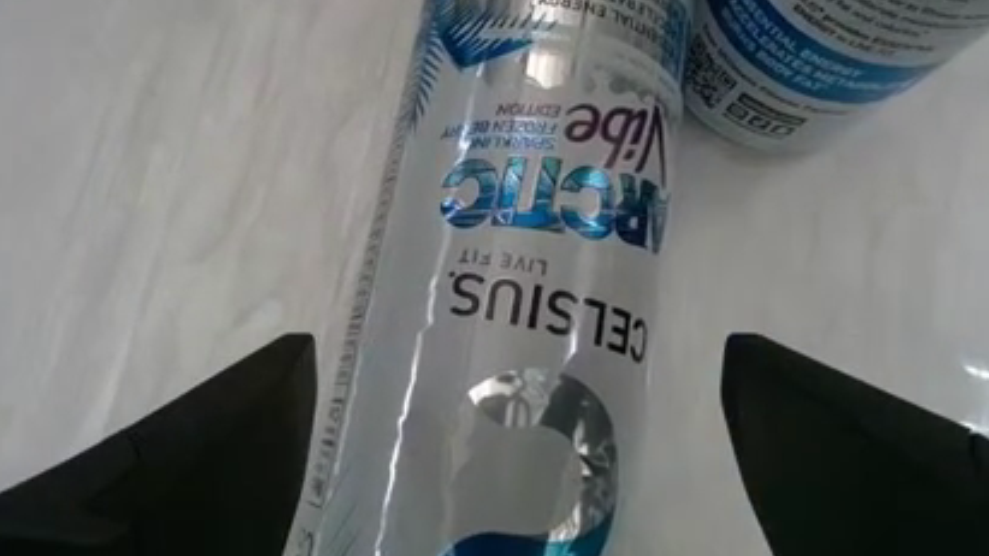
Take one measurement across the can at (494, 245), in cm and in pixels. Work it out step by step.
Actual size: about 5.0 cm
Edges: (375, 222), (655, 278)
Apparent size = sqrt((655 - 375)^2 + (278 - 222)^2) = 286 px
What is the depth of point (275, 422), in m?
0.087
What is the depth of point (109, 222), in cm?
17.8
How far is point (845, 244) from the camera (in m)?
0.192
